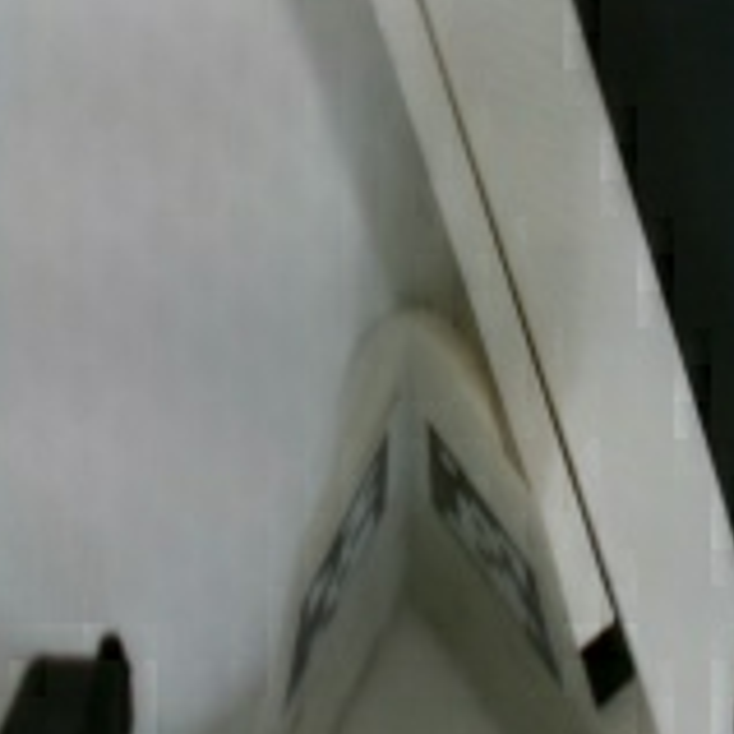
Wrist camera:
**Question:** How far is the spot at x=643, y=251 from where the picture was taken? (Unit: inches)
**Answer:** 4.7

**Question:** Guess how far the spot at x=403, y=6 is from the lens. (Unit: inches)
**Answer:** 4.6

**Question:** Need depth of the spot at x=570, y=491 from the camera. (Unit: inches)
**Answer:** 5.0

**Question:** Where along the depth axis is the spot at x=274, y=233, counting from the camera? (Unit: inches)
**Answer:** 5.9

